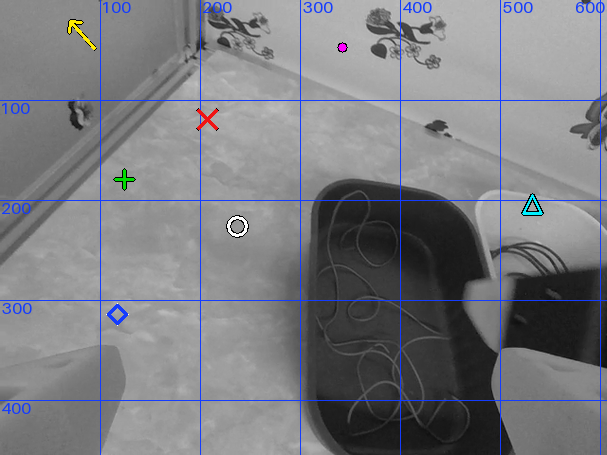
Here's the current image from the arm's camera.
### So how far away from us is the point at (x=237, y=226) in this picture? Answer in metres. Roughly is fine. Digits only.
0.39

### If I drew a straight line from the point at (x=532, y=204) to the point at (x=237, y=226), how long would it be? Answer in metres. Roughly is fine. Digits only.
0.33

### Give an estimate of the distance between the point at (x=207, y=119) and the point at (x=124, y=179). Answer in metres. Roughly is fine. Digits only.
0.13

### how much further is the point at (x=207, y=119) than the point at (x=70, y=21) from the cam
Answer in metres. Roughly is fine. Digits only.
0.09

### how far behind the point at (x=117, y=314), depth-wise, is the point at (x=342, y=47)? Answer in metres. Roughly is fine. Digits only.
0.22

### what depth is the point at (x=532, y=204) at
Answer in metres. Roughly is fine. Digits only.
0.41

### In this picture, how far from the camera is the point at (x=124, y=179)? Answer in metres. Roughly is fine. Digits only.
0.39

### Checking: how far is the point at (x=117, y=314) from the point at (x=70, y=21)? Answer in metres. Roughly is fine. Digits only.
0.30

